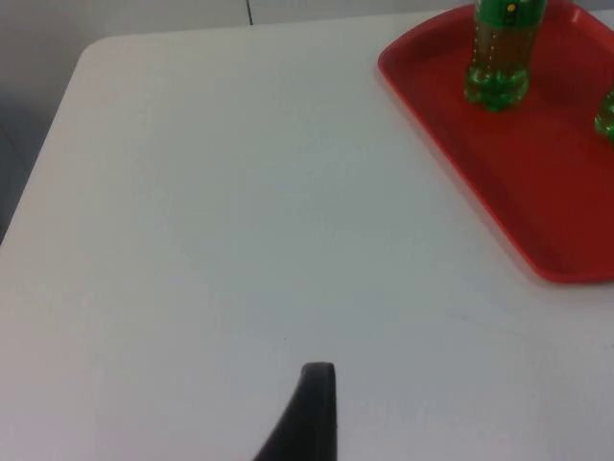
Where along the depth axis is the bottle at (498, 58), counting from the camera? 21.9 in.
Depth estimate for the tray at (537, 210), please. It's 20.1 in away.
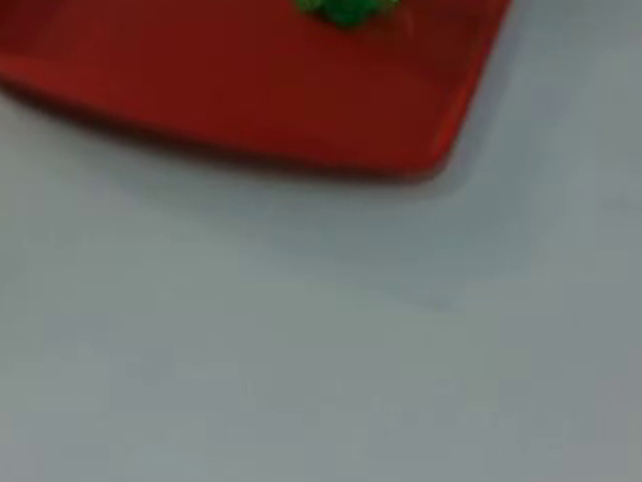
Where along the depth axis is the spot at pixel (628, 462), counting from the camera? 18.9 in.
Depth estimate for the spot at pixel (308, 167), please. It's 22.9 in away.
